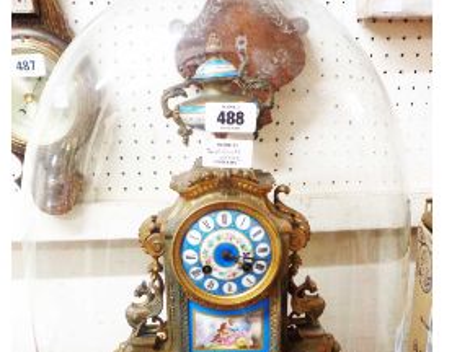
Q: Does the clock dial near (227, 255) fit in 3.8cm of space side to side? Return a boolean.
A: false
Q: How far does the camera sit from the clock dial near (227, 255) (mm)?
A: 794mm
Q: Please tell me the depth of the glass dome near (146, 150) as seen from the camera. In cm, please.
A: 89.6cm
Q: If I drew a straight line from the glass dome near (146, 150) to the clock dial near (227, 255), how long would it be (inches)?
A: 6.6in
